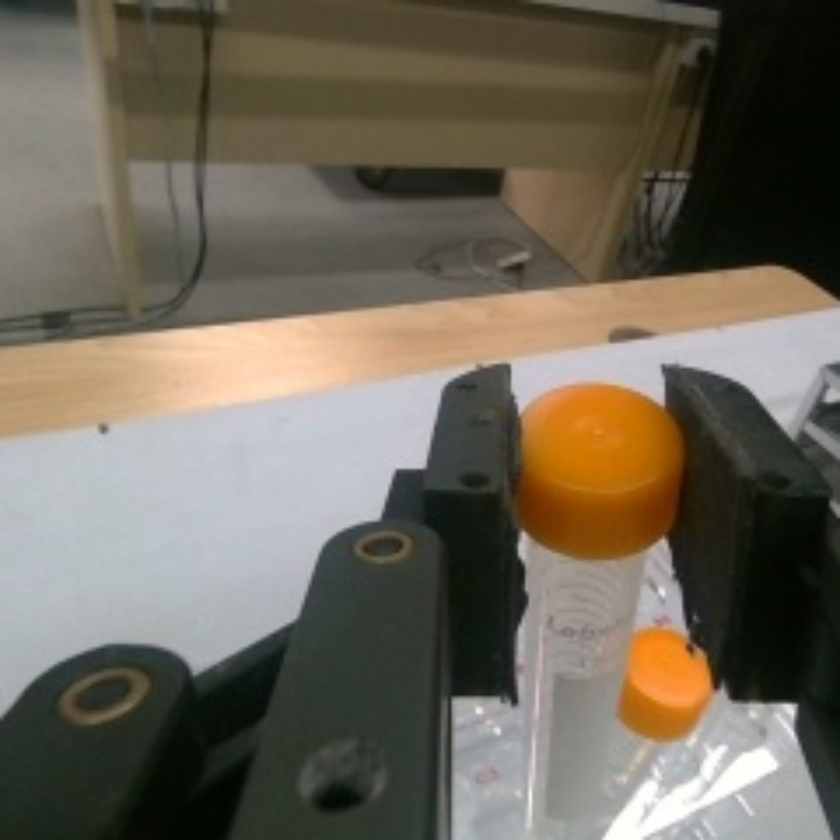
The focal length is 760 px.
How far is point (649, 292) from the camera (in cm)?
61.8
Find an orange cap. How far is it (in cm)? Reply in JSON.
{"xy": [600, 439], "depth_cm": 9.3}
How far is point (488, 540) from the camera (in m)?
0.075
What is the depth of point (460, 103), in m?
1.596
